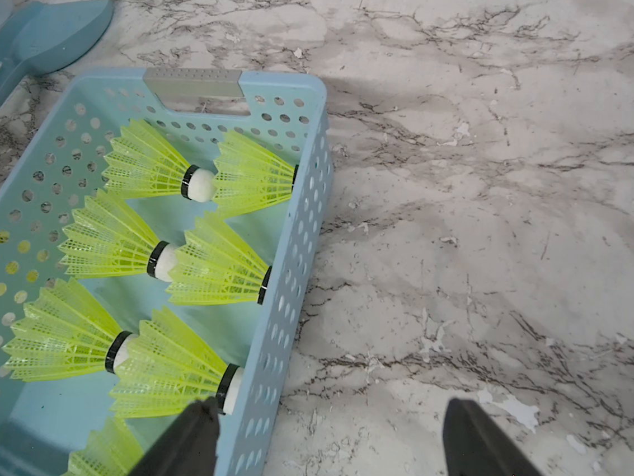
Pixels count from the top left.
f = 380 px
Give me the range from the camera to the surface at (393, 284).
Answer: Somewhere near 261 millimetres.
distance camera the surface at (32, 143)
Answer: Looks like 251 millimetres.
Can you estimate how far the surface at (306, 94) is from the surface at (601, 224)?
Answer: Just about 213 millimetres.
